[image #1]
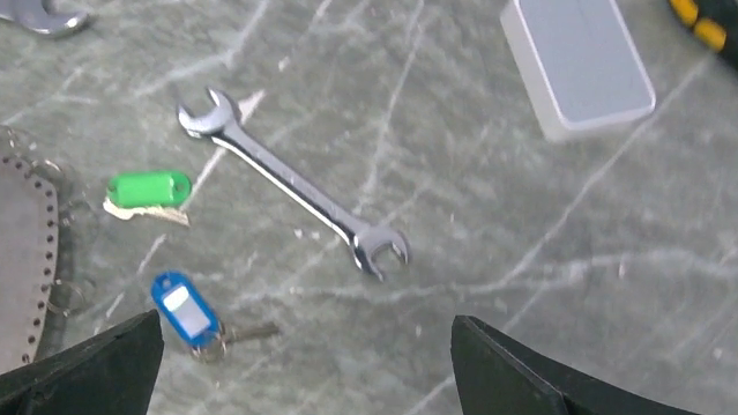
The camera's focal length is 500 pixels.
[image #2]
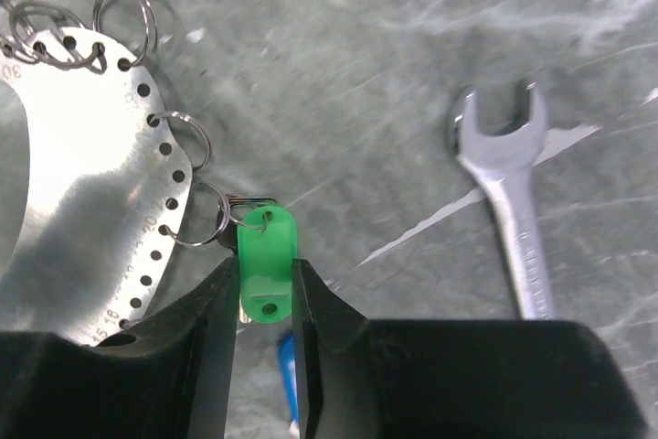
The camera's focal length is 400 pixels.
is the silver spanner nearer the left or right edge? right
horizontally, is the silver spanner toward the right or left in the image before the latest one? left
